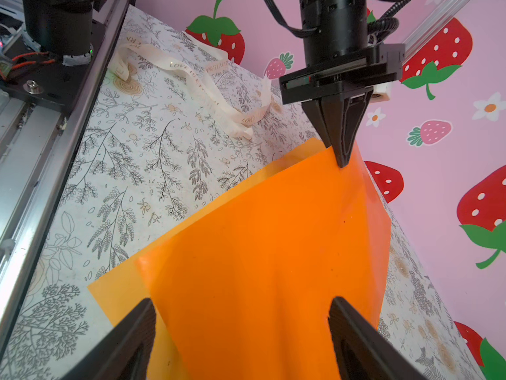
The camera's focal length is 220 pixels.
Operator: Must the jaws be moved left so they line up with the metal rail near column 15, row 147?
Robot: yes
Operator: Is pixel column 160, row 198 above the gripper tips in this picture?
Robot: yes
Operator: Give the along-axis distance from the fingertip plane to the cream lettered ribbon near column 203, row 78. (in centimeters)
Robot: 40 cm
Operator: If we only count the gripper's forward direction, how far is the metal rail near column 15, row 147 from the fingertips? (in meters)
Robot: 0.14 m
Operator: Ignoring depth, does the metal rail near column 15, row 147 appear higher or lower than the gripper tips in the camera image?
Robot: higher
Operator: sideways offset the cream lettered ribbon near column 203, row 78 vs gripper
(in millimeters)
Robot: left by 68 mm
